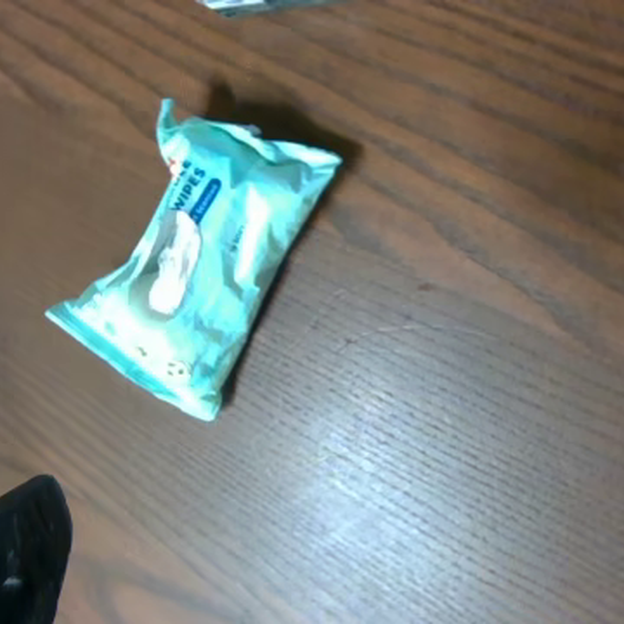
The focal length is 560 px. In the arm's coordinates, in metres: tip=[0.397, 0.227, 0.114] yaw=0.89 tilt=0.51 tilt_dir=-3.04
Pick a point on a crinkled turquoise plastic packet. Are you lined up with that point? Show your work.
Crinkled turquoise plastic packet: pixel (163, 314)
Where the gripper would land: (465, 382)
Gap right in the picture ≈ -0.107 m
Gap up in the picture ≈ 0.024 m
Picture right, in the arm's axes = (cos(yaw), sin(yaw)) = (cos(0.89), sin(0.89)) = (0.629, 0.777)
Picture up, in the arm's axes = (-sin(yaw), cos(yaw)) = (-0.777, 0.629)
Move = gap right × picture right + gap up × picture up = -0.107 × (0.629, 0.777) + 0.024 × (-0.777, 0.629) = (-0.086, -0.068) m
New position = tip + move = (0.397, 0.227) + (-0.086, -0.068) = (0.311, 0.159) m
Distance to move = √((-0.086)² + (-0.068)²) = 0.110 m
Lined up (within 0.02 m)? 0.110 ≥ 0.02, so no
